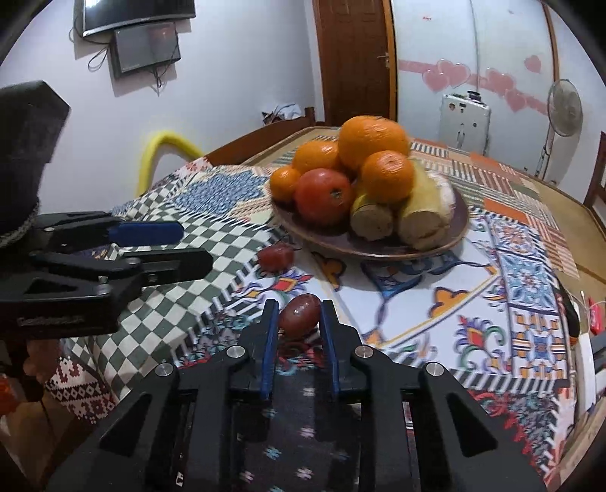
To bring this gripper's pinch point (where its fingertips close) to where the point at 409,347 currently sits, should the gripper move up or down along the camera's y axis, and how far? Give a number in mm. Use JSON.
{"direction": "down", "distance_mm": 20}

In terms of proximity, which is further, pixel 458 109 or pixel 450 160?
pixel 458 109

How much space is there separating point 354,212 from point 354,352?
0.369 ft

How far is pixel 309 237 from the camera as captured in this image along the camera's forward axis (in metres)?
0.17

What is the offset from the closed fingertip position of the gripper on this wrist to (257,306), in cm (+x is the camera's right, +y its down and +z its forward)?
(-2.7, 0.1, 2.4)

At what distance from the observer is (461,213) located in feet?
0.56

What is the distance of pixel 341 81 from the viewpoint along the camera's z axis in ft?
6.91

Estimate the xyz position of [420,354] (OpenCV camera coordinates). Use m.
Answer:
(0.072, 0.060, 0.113)

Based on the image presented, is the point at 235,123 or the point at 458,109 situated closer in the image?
the point at 458,109

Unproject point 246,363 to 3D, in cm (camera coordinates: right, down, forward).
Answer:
(-1.7, 4.0, 7.5)

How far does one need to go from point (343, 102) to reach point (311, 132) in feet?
5.26

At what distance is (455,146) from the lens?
1.24 m

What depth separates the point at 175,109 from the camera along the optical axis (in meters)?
1.06

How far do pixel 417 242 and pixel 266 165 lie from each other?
2.637 ft

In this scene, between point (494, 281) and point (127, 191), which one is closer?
point (494, 281)

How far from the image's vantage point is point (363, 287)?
0.511 feet

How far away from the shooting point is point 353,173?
0.19m

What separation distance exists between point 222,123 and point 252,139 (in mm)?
762

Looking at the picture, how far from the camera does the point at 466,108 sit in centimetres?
101.8

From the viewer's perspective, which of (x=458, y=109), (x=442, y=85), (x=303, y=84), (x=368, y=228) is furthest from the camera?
(x=303, y=84)

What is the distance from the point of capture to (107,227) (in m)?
0.12

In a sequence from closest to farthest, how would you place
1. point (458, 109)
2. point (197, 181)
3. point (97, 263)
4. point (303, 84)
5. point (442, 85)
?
point (97, 263)
point (197, 181)
point (458, 109)
point (442, 85)
point (303, 84)

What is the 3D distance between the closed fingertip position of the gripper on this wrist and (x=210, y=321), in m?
0.06

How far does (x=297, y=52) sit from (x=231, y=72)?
1.08 meters

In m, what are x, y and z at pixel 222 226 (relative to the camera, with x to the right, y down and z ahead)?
(-0.078, -0.027, 0.237)

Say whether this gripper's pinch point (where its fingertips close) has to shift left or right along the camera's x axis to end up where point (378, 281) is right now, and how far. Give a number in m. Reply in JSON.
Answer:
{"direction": "right", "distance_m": 0.058}

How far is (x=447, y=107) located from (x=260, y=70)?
1486 mm
